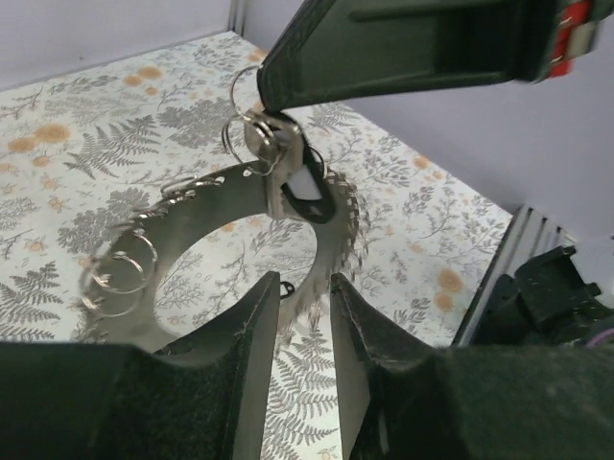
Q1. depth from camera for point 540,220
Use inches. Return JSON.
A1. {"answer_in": 27.0}

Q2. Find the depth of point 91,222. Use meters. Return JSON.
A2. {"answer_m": 0.441}

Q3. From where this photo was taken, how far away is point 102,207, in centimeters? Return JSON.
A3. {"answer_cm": 45.8}

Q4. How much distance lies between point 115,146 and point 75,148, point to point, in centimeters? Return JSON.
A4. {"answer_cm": 5.0}

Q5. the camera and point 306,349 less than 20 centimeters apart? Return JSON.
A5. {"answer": false}

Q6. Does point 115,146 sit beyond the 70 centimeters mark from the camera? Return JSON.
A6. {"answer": false}

